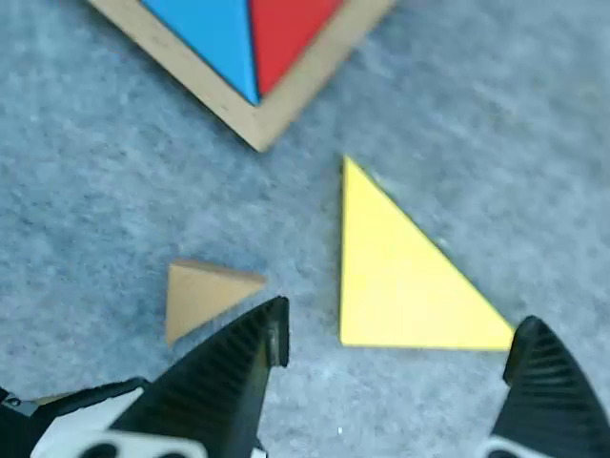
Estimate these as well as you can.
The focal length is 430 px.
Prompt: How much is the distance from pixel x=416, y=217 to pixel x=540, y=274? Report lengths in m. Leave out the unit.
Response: 0.050

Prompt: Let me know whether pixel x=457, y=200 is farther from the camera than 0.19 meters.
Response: nope

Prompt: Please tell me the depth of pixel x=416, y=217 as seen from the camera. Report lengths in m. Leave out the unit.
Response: 0.145

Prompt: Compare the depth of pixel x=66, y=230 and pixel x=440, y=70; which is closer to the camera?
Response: pixel x=440, y=70

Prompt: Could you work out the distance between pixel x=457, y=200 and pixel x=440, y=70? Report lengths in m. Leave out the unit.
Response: 0.042

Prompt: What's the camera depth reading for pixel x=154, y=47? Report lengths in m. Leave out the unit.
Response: 0.120

